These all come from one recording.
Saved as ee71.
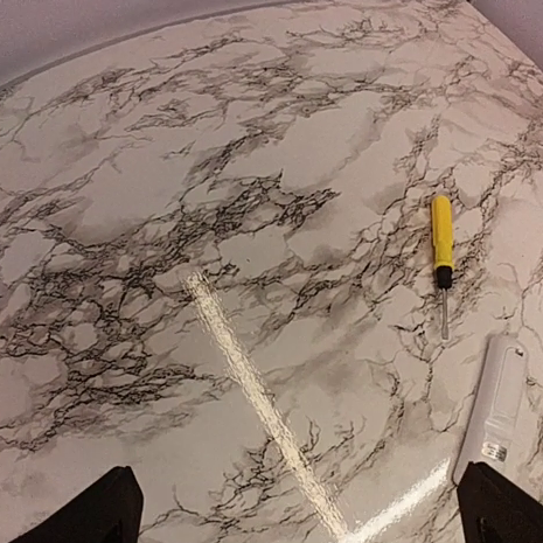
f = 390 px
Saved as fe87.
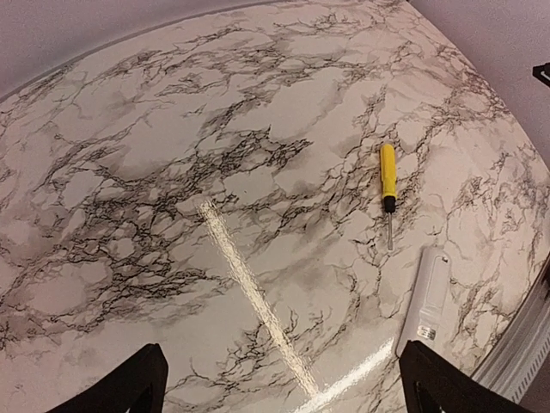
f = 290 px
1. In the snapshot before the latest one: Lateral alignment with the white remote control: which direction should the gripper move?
right
